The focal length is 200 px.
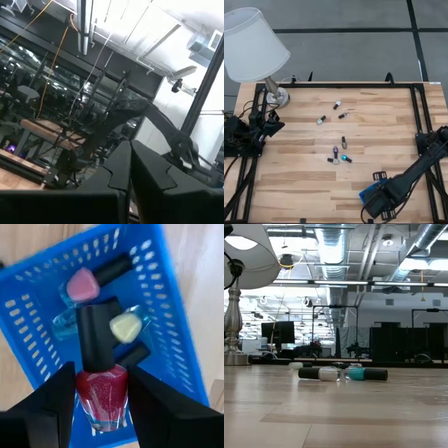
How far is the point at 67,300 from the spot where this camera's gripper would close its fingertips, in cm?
7.8

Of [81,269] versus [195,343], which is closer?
[81,269]

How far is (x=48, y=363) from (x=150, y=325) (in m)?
0.096

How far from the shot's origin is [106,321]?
0.089 meters

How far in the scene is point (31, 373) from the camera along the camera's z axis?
13.5 cm

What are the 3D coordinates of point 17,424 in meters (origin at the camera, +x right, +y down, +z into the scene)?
(-0.016, 0.016, 0.033)

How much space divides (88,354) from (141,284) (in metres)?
0.100

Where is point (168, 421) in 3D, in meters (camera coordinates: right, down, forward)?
(0.017, 0.026, 0.064)

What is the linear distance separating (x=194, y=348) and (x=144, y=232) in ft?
0.260

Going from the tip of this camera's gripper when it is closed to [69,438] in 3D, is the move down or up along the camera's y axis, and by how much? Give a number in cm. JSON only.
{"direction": "down", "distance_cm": 2.6}

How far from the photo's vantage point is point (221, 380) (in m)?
0.216

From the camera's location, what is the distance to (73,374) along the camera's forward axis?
88 mm

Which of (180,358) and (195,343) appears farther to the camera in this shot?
(195,343)

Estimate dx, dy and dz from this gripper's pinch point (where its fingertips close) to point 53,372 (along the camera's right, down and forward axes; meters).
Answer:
(-0.044, 0.013, 0.059)

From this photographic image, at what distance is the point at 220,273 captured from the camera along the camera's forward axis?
18.3 centimetres

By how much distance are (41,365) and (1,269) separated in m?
0.093

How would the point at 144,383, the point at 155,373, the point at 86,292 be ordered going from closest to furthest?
the point at 144,383
the point at 86,292
the point at 155,373

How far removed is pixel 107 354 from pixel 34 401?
0.038m

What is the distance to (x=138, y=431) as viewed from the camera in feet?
0.289

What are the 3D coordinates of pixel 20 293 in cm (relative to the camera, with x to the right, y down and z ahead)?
(-7.4, -3.5, 15.3)

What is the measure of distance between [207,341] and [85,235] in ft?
0.489

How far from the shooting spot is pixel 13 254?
6.36 inches

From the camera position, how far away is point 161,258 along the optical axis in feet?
0.398

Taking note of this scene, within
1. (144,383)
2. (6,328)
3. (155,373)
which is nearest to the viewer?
(144,383)

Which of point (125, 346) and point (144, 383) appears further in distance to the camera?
point (125, 346)

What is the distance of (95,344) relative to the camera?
8.7 cm

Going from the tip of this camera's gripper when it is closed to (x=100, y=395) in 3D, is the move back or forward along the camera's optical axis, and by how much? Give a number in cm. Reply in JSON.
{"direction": "back", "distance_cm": 2.3}
